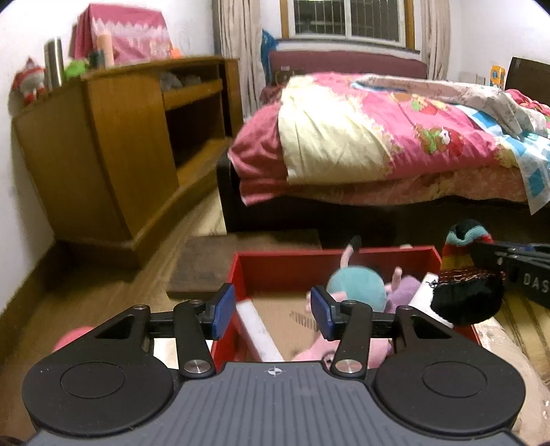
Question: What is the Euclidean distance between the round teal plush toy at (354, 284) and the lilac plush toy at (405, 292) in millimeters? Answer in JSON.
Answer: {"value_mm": 99}

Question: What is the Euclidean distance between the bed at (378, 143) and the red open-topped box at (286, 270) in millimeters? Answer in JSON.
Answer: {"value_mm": 259}

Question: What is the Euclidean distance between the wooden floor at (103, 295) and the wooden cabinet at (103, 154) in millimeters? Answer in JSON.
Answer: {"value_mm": 446}

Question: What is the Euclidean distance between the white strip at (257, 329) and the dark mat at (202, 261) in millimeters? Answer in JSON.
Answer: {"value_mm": 225}

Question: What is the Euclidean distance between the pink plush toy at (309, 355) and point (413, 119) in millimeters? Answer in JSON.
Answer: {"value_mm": 441}

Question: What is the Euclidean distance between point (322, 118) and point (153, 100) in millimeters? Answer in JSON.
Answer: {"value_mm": 589}

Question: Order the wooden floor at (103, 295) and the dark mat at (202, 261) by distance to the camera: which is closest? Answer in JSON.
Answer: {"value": "dark mat"}

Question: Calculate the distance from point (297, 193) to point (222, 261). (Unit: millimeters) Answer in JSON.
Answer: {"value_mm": 179}

